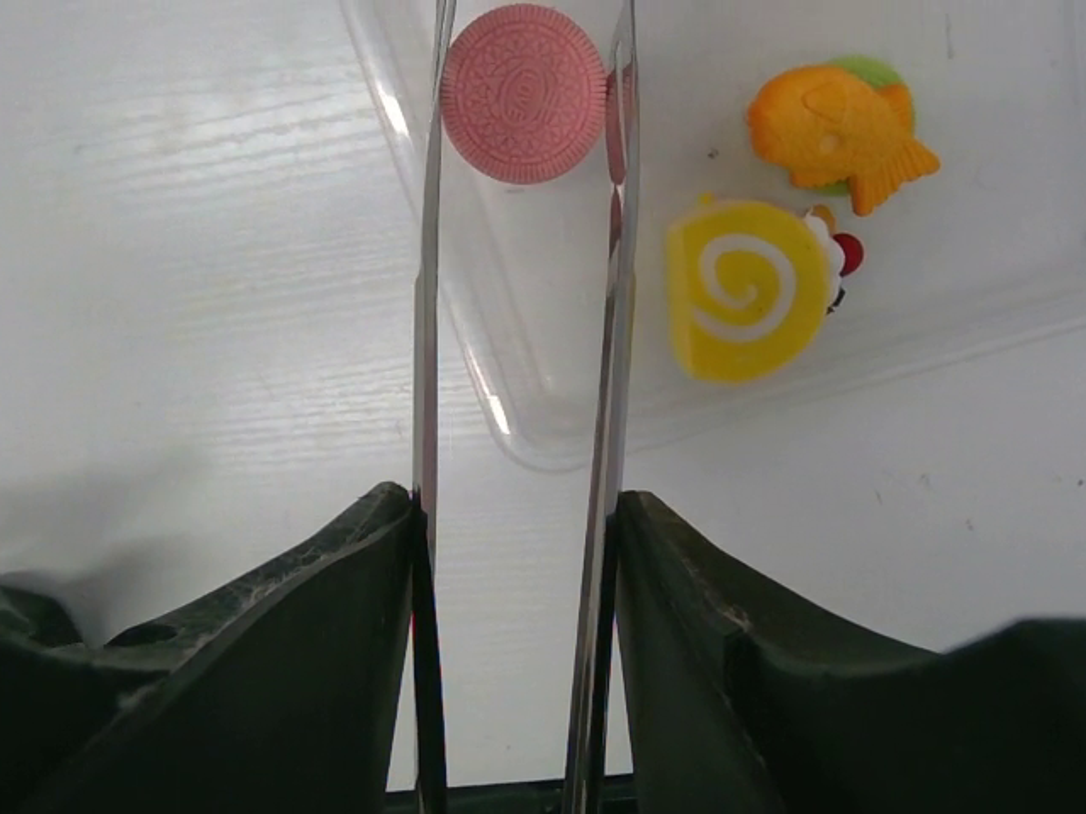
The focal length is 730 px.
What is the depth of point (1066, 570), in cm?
30.6
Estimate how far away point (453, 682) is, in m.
0.33
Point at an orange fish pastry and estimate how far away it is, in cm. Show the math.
Pixel: (839, 136)
Endpoints: (756, 93), (931, 173)
Size in the image = √((931 - 756)² + (173 - 93)²) = 192 px
Actual size ≈ 6.3 cm
Distance = focal length · actual size / size in the image = 730 · 6.3 / 192 = 24.0 cm
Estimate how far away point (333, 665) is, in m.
0.08
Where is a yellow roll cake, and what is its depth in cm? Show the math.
Pixel: (745, 289)
Endpoints: (750, 200), (750, 380)
Size in the image = 380 - 200 = 180 px
Actual size ≈ 5.8 cm
Distance = focal length · actual size / size in the image = 730 · 5.8 / 180 = 23.5 cm
